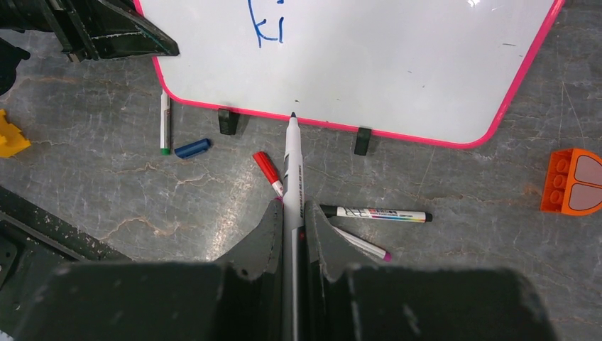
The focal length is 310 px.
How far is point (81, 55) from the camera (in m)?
0.297
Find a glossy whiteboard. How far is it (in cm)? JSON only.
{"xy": [402, 67], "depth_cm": 26.5}
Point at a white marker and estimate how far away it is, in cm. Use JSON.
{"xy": [293, 199], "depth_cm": 13.0}
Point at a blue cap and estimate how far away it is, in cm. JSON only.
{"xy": [197, 147], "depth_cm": 35.9}
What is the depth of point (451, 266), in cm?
32.4
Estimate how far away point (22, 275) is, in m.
0.383
